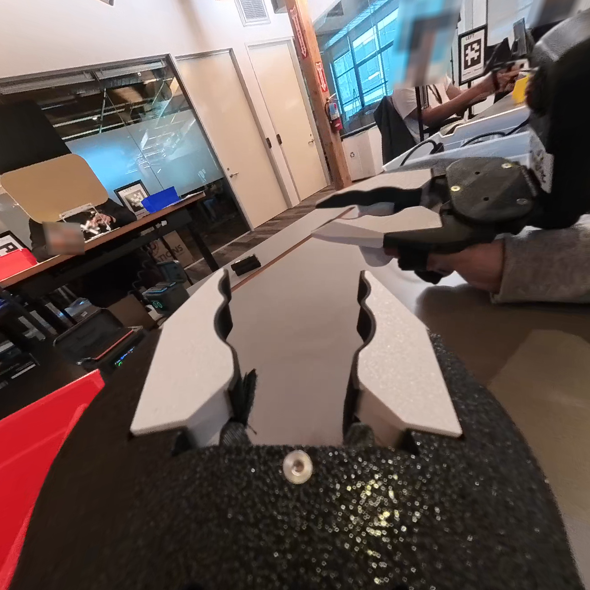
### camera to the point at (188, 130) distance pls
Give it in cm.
350.0 centimeters

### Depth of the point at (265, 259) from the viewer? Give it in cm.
56.0 centimeters

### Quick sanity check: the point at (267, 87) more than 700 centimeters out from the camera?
no

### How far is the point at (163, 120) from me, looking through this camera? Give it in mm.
3295 millimeters

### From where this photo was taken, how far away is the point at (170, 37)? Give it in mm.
3130 millimeters

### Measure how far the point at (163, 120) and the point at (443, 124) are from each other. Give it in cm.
342.3 centimeters

